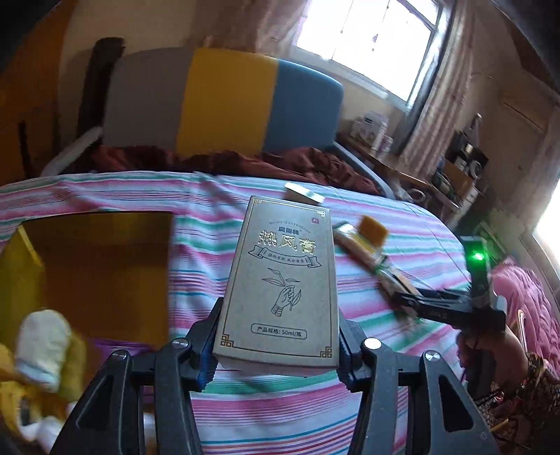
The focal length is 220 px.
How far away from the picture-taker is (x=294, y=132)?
0.90 m

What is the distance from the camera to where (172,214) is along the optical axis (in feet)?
0.72

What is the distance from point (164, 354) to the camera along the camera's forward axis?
0.07m

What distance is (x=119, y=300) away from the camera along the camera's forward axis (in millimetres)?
180

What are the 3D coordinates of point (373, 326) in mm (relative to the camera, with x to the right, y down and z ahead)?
(128, 106, 243)

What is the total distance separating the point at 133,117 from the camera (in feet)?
2.09

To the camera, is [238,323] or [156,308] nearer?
[238,323]

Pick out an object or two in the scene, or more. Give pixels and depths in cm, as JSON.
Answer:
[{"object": "striped tablecloth", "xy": [209, 238], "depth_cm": 28.9}]

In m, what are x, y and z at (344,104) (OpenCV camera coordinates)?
(0.457, -0.921, 1.147)

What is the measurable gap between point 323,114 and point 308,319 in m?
1.06

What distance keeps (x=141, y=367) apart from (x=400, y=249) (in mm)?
482

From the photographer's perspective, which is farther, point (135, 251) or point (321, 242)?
point (135, 251)

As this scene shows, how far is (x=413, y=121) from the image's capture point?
125.1 centimetres

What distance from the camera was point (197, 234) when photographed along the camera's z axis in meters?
0.28

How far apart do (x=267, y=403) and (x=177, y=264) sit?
0.579 ft

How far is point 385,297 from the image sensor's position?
0.953 feet

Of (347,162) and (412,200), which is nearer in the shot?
(347,162)

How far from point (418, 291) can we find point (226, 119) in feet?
2.91
